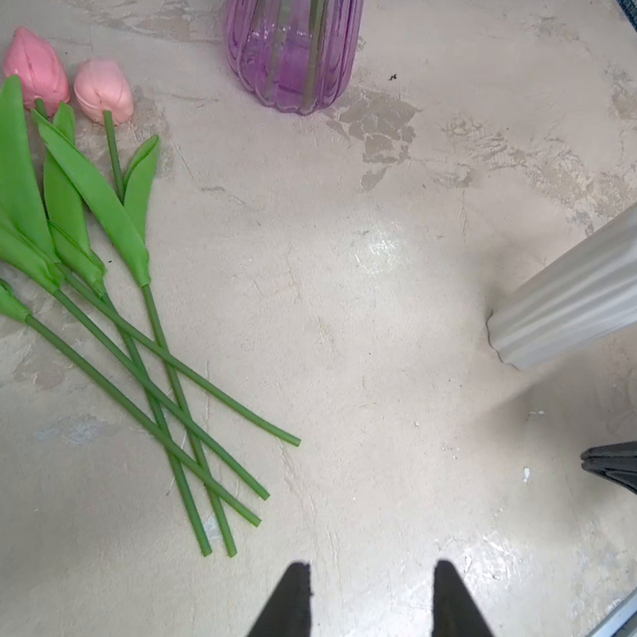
### If this image is rotated 90 degrees counterclockwise, would the stem at pixel (40, 328) end up above or below the gripper?
Below.

### If the stem at pixel (40, 328) were slid right in the camera's view with the gripper held still, would the two get closer?
Yes.

